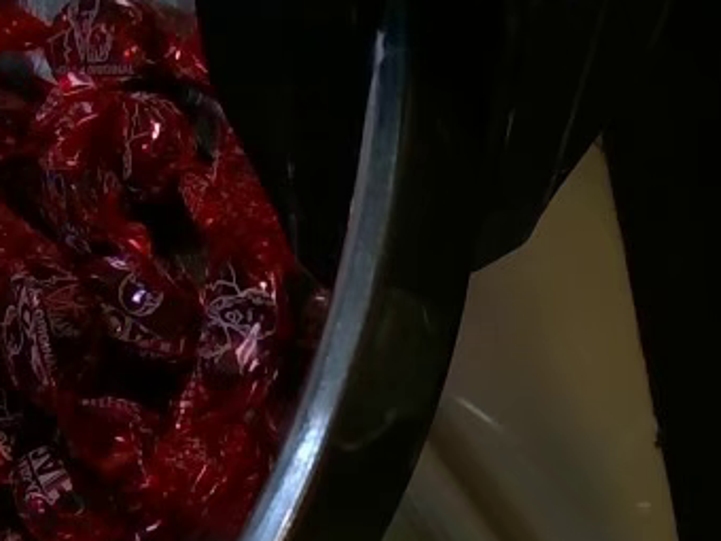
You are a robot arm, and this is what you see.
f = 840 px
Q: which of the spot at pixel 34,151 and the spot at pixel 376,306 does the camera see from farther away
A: spot at pixel 34,151
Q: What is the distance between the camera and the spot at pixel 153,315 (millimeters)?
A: 140
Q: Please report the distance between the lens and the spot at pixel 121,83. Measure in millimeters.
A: 154
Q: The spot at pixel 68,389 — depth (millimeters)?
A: 142
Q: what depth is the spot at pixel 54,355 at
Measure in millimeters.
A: 143
